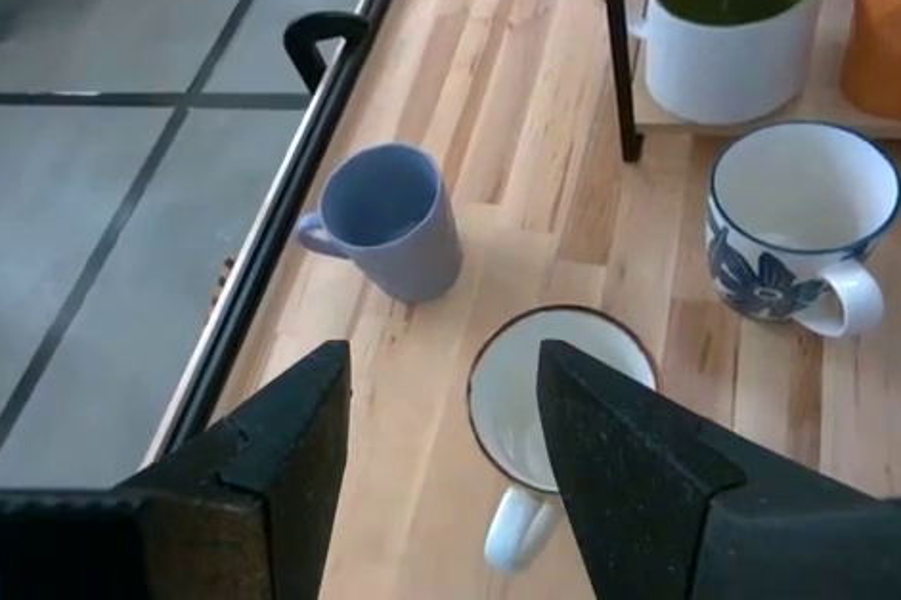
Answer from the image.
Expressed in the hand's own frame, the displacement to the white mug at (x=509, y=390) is 0.047 m right, 0.115 m down and 0.179 m forward.
